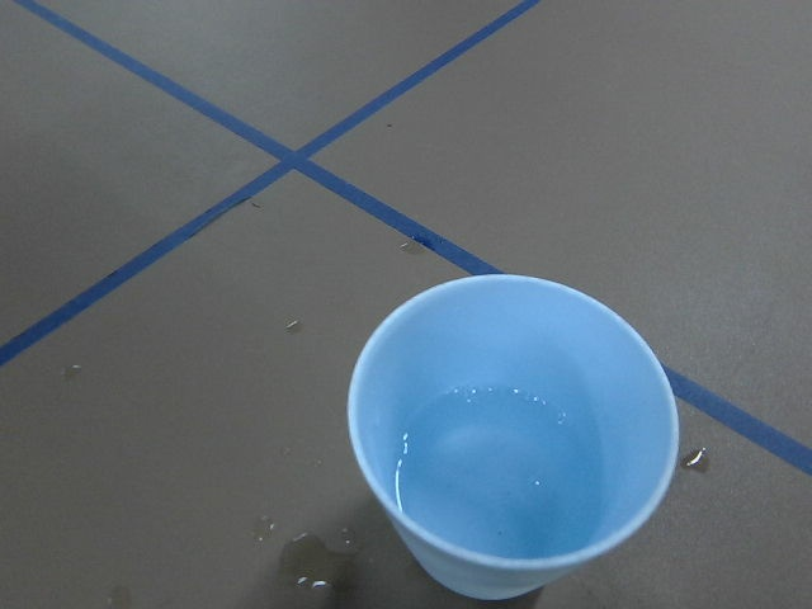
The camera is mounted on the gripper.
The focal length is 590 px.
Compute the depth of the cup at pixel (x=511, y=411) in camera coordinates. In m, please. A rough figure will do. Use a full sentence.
Along the camera's viewing axis, the cup at pixel (x=511, y=411) is 0.20 m out.

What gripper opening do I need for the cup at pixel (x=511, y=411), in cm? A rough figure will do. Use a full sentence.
The breadth of the cup at pixel (x=511, y=411) is about 8 cm.

